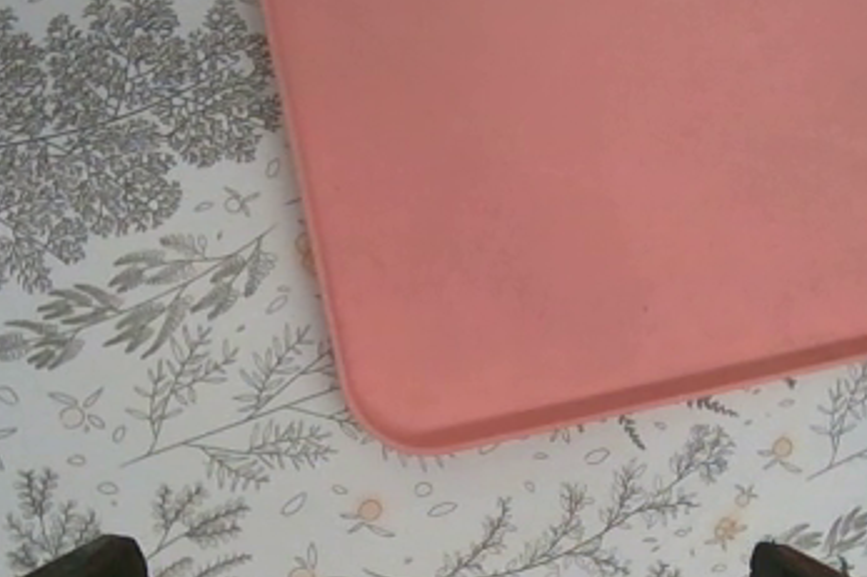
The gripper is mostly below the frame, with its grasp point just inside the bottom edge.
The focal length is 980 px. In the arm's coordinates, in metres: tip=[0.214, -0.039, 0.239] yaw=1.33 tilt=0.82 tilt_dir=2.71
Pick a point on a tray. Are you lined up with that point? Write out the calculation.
Tray: pixel (645, 136)
Where the gripper would land if lowered straight down: (334, 444)
Gap right in the image ~ 0.125 m
Gap up in the image ~ 0.121 m
Image right, in the arm's axes = (cos(yaw), sin(yaw)) = (cos(1.33), sin(1.33)) = (0.238, 0.971)
Image up, in the arm's axes = (-sin(yaw), cos(yaw)) = (-0.971, 0.238)
Move = gap right * image right + gap up * image up = 0.125 * (0.238, 0.971) + 0.121 * (-0.971, 0.238) = (-0.088, 0.150) m
New position = tip + move = (0.214, -0.039) + (-0.088, 0.150) = (0.126, 0.111) m
Length of the move = sqrt((-0.088)**2 + 0.150**2) = 0.174 m
Lined up (within 0.02 m)? 0.174 >= 0.02, so no
